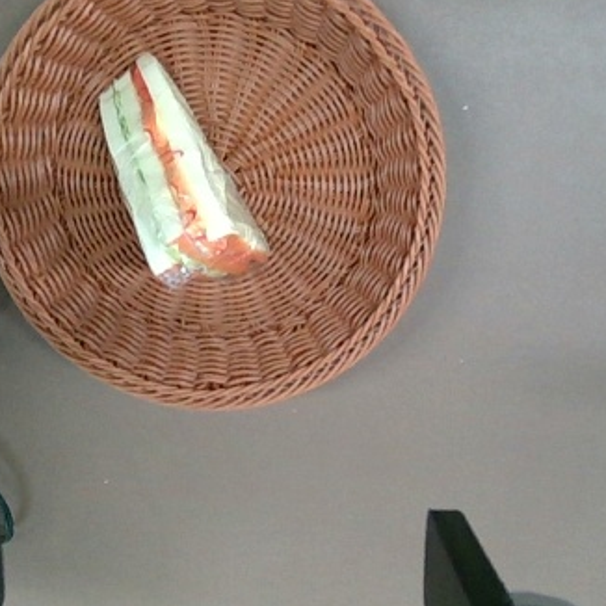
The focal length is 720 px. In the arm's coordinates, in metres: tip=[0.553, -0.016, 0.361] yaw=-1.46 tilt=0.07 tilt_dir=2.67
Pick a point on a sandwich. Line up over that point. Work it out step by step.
Sandwich: pixel (179, 173)
Going straight down, the gripper lands at: (270, 256)
Error right in the image ≈ -0.046 m
Error up in the image ≈ 0.063 m
Image right, in the arm's axes = (cos(yaw), sin(yaw)) = (cos(-1.46), sin(-1.46)) = (0.111, -0.994)
Image up, in the arm's axes = (-sin(yaw), cos(yaw)) = (0.994, 0.111)
Move = error right × image right + error up × image up = -0.046 × (0.111, -0.994) + 0.063 × (0.994, 0.111) = (0.058, 0.053) m
Goal = tip + move = (0.553, -0.016) + (0.058, 0.053) = (0.611, 0.037) m
Length of the move = √(0.058² + 0.053²) = 0.079 m
Lined up already (within 0.02 m)? 0.079 ≥ 0.02, so no
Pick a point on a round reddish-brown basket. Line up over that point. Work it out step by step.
Round reddish-brown basket: pixel (45, 79)
Going straight down, the gripper lands at: (270, 256)
Error right in the image ≈ -0.141 m
Error up in the image ≈ 0.119 m
Image right, in the arm's axes = (cos(yaw), sin(yaw)) = (cos(-1.46), sin(-1.46)) = (0.111, -0.994)
Image up, in the arm's axes = (-sin(yaw), cos(yaw)) = (0.994, 0.111)
Move = error right × image right + error up × image up = -0.141 × (0.111, -0.994) + 0.119 × (0.994, 0.111) = (0.103, 0.153) m
Goal = tip + move = (0.553, -0.016) + (0.103, 0.153) = (0.656, 0.137) m
Length of the move = √(0.103² + 0.153²) = 0.184 m
Lined up already (within 0.02 m)? 0.184 ≥ 0.02, so no
